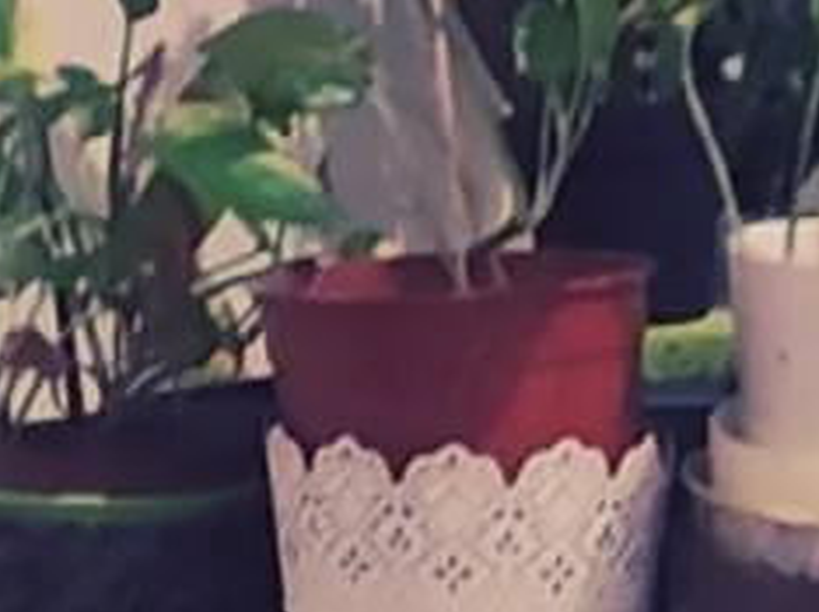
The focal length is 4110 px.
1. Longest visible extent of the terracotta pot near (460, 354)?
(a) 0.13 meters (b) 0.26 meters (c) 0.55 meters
a
